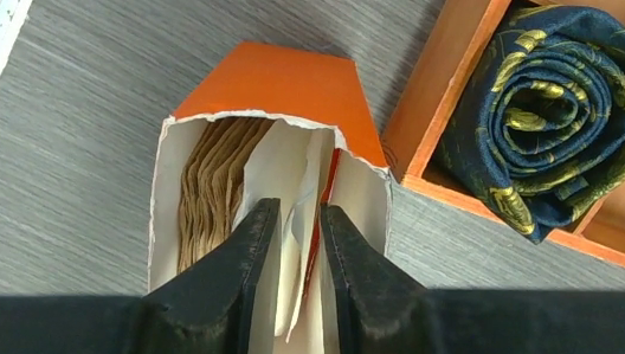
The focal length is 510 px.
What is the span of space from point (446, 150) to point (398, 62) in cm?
5.3

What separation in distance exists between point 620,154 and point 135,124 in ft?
0.707

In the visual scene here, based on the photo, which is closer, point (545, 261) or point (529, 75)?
point (529, 75)

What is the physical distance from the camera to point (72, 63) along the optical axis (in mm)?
231

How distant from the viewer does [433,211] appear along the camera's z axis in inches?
10.80

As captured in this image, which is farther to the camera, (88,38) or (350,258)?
(88,38)

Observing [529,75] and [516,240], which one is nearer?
[529,75]

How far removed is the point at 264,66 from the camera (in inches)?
7.00

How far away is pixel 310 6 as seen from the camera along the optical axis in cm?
22.8

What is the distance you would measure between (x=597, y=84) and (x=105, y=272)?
0.832ft

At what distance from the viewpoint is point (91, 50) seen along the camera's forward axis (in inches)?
9.04

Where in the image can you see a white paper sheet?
(301, 208)

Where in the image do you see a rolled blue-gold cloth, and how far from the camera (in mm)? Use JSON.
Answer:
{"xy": [560, 118], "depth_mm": 214}

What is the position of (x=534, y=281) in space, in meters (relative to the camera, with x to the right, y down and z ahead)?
(0.127, 0.059, 0.297)

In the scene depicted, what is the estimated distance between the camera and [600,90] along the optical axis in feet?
0.683

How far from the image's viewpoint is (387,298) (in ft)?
0.261

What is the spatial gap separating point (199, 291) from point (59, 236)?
0.710 feet

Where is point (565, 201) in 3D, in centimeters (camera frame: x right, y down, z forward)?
(10.7, 1.0, 21.7)

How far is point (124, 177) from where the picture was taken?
0.255 meters
